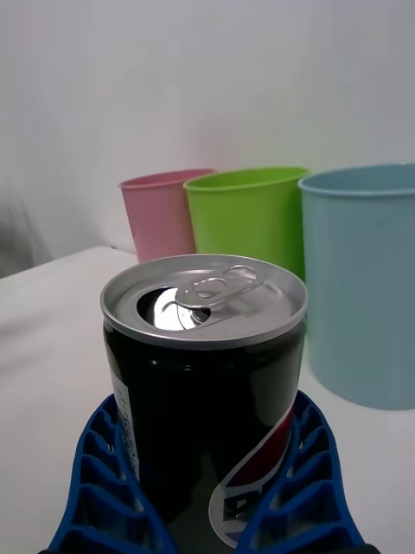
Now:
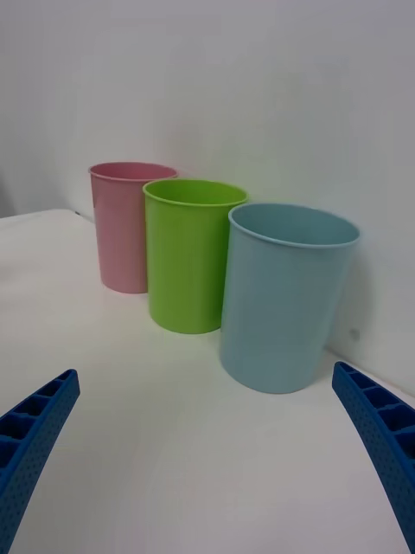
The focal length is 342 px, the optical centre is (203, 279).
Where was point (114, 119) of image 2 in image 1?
[136, 137]
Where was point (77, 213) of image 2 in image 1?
[113, 247]
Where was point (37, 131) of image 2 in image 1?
[63, 174]
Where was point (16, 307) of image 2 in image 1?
[63, 350]
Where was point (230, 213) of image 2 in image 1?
[300, 182]
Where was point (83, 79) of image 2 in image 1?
[99, 105]
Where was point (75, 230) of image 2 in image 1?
[114, 263]
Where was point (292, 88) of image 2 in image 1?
[341, 28]
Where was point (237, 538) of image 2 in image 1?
out of view
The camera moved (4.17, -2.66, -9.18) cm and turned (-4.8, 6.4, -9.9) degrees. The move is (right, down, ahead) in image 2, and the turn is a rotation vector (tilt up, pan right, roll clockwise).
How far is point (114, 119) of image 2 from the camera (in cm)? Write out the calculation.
Same point in image 1: (136, 137)
Lens distortion: small
With the camera's turn undone = (136, 137) rotated by (4.8, -6.4, 9.9) degrees = (122, 84)
Disparity in y = 84 - 119 = -35 px
Pixels from centre = 84 - 279 = -195 px
Depth = (focal length × move down - pixels from centre × move ahead) / disparity = (342 × (-2.66) - (-195) × (-9.18)) / (-35) = (-909.72 - 1790.1) / (-35) = -2699.82 / (-35) = 77.1 cm
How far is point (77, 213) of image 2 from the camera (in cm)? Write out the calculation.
Same point in image 1: (113, 247)
Lens distortion: small
With the camera's turn undone = (113, 247) rotated by (4.8, -6.4, 9.9) degrees = (79, 197)
Disparity in y = 197 - 213 = -16 px
Pixels from centre = 197 - 279 = -82 px
Depth = (focal length × move down - pixels from centre × move ahead) / disparity = (342 × (-2.66) - (-82) × (-9.18)) / (-16) = (-909.72 - 752.76) / (-16) = -1662.48 / (-16) = 103.9 cm
